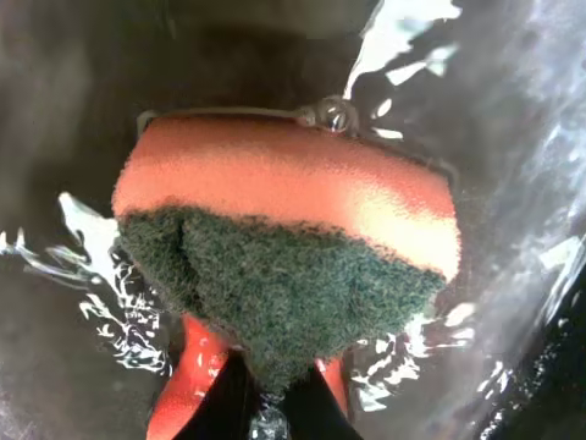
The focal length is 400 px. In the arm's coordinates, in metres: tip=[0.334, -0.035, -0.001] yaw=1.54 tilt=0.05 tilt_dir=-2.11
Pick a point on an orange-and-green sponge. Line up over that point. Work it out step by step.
Orange-and-green sponge: at (281, 232)
Going straight down, the gripper lands at: (266, 347)
Gap right in the image ≈ 0.003 m
Gap up in the image ≈ 0.038 m
Image right, in the arm's axes = (cos(yaw), sin(yaw)) = (cos(1.54), sin(1.54)) = (0.031, 1.000)
Image up, in the arm's axes = (-sin(yaw), cos(yaw)) = (-1.000, 0.031)
Move = gap right * image right + gap up * image up = 0.003 * (0.031, 1.000) + 0.038 * (-1.000, 0.031) = (-0.038, 0.004) m
Goal = tip + move = (0.334, -0.035) + (-0.038, 0.004) = (0.296, -0.031) m
Length of the move = sqrt((-0.038)^2 + 0.004^2) = 0.038 m
Lined up before moving (within 0.02 m)? 0.038 >= 0.02, so no
